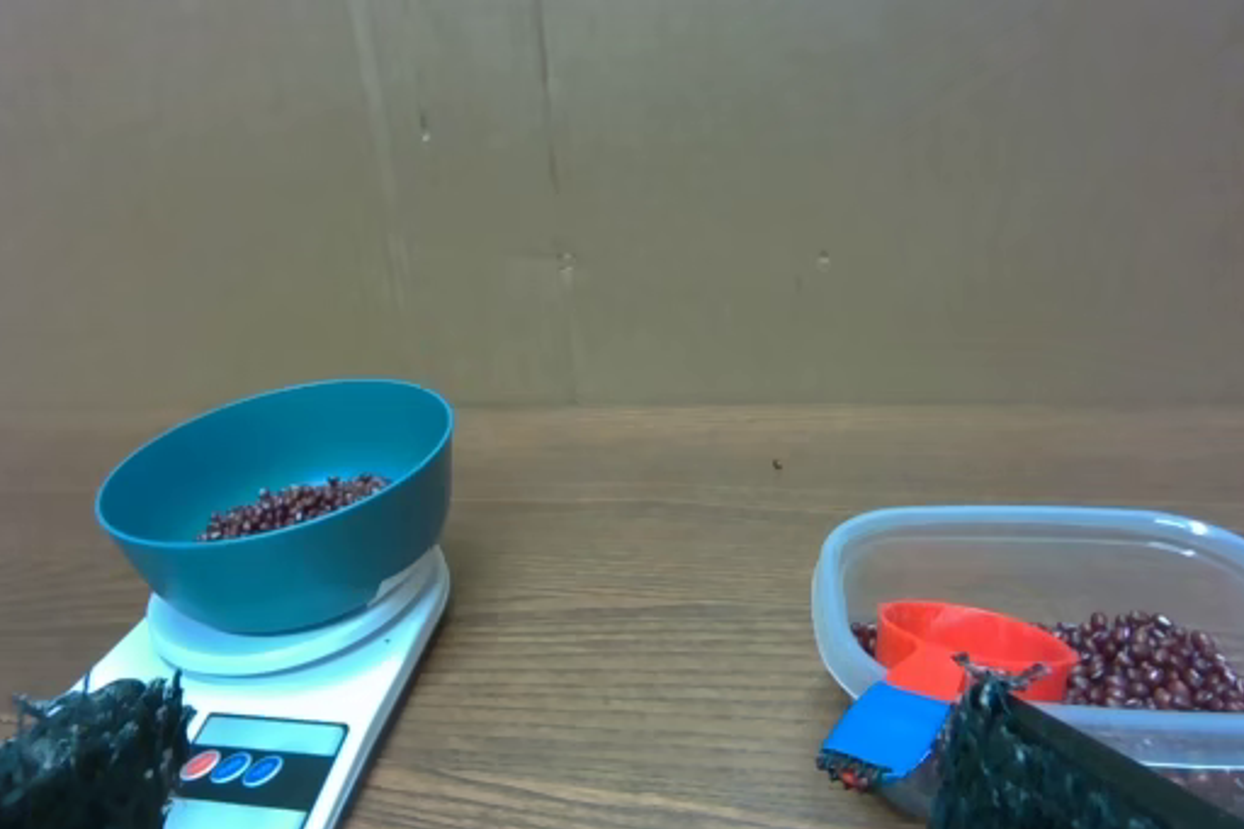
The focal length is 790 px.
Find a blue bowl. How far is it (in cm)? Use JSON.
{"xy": [275, 582], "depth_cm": 32.3}
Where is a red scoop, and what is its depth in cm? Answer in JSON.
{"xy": [924, 647], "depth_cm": 25.9}
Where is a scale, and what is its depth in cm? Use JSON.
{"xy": [292, 694], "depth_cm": 34.1}
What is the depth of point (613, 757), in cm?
32.1
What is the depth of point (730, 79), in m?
0.526
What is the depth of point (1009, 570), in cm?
32.1
